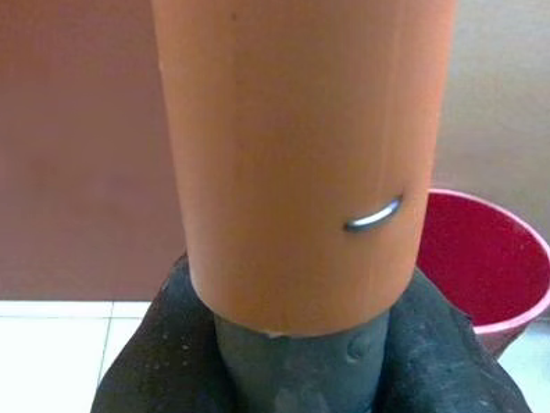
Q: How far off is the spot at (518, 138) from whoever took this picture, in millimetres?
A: The camera is 843 millimetres from the spot at (518, 138).
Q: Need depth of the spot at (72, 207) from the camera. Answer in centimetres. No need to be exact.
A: About 88 centimetres from the camera.
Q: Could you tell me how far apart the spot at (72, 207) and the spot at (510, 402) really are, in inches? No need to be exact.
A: About 35 inches, straight-line.
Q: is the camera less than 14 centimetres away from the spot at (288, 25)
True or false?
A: True
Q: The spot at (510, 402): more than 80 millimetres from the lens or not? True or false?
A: False
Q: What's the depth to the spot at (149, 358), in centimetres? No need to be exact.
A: It's 6 centimetres away.
